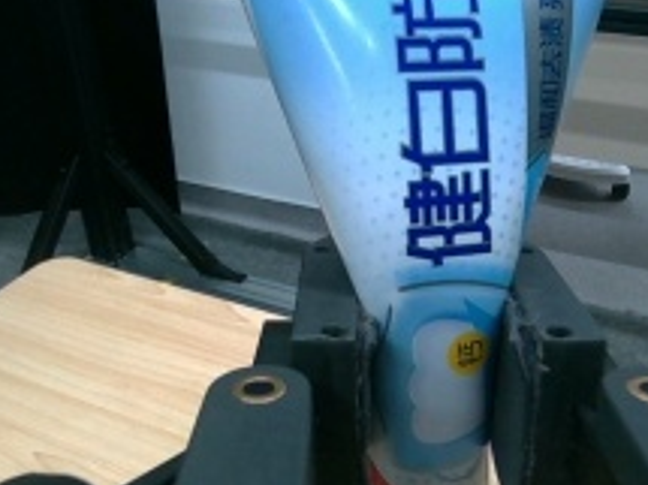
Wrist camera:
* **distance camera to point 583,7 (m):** 0.080
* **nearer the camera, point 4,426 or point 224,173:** point 4,426
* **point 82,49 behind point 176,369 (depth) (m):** 0.963
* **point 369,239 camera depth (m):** 0.082
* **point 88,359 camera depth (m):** 0.487
